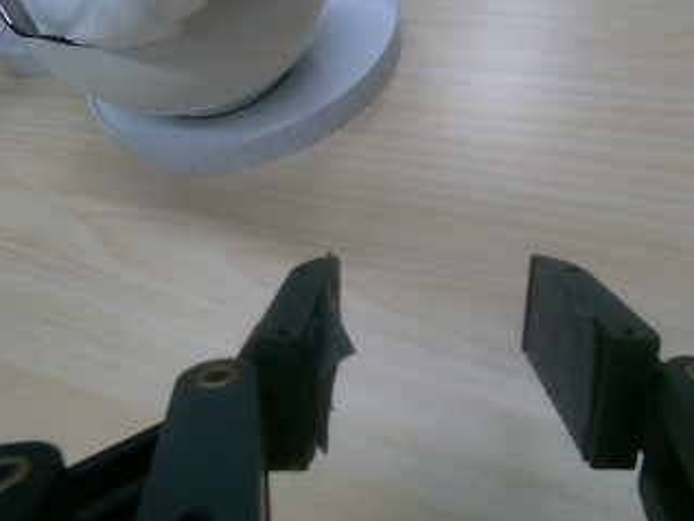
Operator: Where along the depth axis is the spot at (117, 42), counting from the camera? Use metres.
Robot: Approx. 0.158 m.
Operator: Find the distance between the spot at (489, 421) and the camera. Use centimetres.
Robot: Approx. 14.2 cm.
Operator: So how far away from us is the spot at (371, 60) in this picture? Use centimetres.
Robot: Approx. 22.1 cm.
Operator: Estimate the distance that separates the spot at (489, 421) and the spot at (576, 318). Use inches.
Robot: Approx. 3.0 in.
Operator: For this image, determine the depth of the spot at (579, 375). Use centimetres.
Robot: Approx. 7.5 cm.
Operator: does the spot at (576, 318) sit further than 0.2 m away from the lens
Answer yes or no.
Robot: No.
